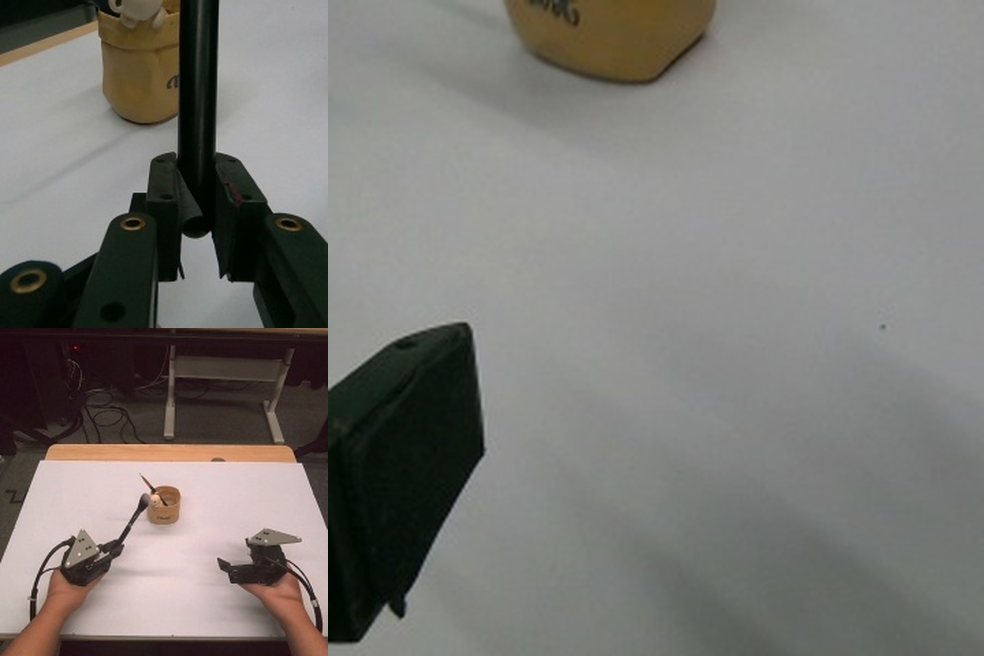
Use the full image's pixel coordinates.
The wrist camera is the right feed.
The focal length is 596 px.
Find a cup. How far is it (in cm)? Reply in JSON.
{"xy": [607, 34], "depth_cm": 21.2}
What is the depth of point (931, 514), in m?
0.13
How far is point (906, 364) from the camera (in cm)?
15.3
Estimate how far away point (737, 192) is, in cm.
19.4
